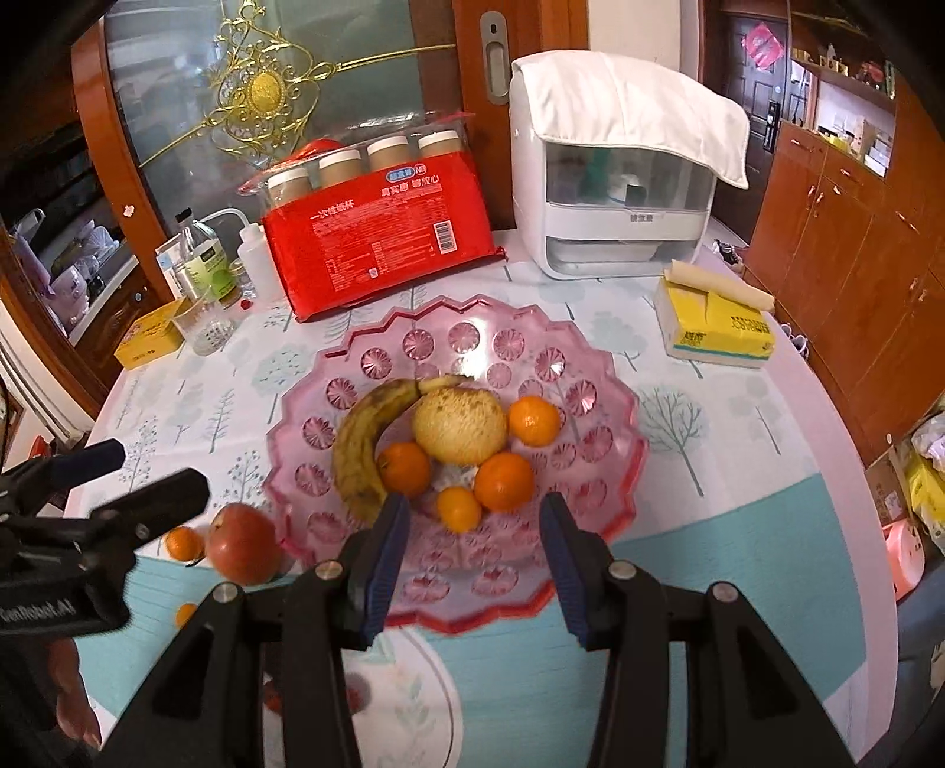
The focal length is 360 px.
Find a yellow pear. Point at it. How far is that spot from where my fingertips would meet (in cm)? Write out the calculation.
Where the fingertips would meet: pixel (476, 505), depth ≈ 12.9 cm
Yellow pear: pixel (461, 426), depth ≈ 25.5 cm
Forward = object depth - fingertip depth = 25.5 - 12.9 = 12.6 cm
Right of the fingertips ≈ -1.0 cm
Down from the fingertips ≈ -2.2 cm
Distance = √(forward² + right² + down²) = √(12.6² + (-1.0)² + (-2.2)²) = 12.8 cm
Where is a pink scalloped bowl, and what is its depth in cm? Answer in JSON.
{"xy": [597, 367], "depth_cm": 27.5}
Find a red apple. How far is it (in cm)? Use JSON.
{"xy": [243, 551], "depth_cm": 21.5}
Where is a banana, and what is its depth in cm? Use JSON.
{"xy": [360, 448], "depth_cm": 25.9}
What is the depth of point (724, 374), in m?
0.334
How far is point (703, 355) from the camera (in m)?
0.338
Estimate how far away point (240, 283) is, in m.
0.495
